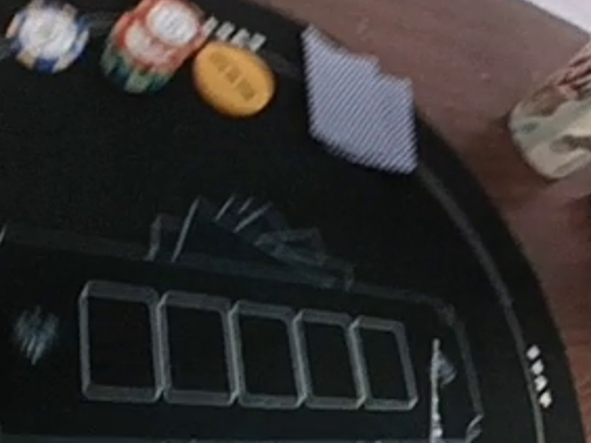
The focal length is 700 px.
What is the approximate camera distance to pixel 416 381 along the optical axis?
0.36 meters

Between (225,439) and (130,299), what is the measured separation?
7.1 cm

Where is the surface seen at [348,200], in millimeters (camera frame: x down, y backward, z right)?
(-12, -404, 30)

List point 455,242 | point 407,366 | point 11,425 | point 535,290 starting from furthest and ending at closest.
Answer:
1. point 535,290
2. point 455,242
3. point 407,366
4. point 11,425

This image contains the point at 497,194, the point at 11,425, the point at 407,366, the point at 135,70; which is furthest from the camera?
the point at 497,194

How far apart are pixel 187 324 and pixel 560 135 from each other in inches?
14.33

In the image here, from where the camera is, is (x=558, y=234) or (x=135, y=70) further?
(x=558, y=234)

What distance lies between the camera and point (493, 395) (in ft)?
1.29

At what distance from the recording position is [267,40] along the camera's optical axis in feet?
1.42

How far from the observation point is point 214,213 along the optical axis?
0.34 meters

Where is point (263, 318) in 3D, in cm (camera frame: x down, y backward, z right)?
(4.5, -32.8, -1.5)

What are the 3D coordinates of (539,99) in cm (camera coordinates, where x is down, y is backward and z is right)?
(-10.4, -55.1, 19.6)

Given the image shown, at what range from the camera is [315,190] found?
1.286 feet

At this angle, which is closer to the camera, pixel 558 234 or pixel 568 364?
pixel 568 364

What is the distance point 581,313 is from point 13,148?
0.41 metres

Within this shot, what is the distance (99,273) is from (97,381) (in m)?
0.05

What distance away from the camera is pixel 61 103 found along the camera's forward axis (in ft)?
1.06

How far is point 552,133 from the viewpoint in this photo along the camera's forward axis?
540 mm

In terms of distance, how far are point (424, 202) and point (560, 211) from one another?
0.582 feet

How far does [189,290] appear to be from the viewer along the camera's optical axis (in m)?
0.31

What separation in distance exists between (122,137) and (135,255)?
0.06 metres

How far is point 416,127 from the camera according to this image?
483 millimetres
